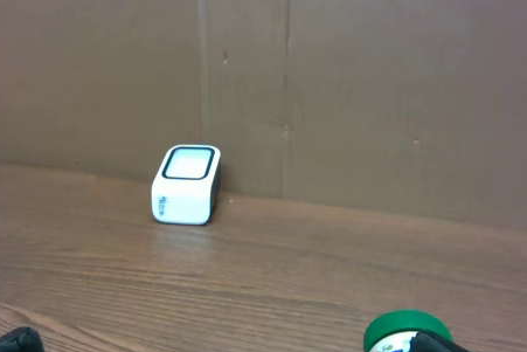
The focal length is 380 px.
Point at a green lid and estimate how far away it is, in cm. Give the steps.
Position in the image: (401, 321)
Edge pixels: (364, 338), (440, 321)
Size in pixels = √((440 − 364)² + (338 − 321)²) = 78 px
Physical size ≈ 5.6 cm
Depth = focal length × physical size / size in pixels = 380 × 5.6 / 78 = 27.3 cm
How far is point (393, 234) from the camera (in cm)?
52.7
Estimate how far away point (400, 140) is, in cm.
54.4
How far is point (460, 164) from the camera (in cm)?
52.5
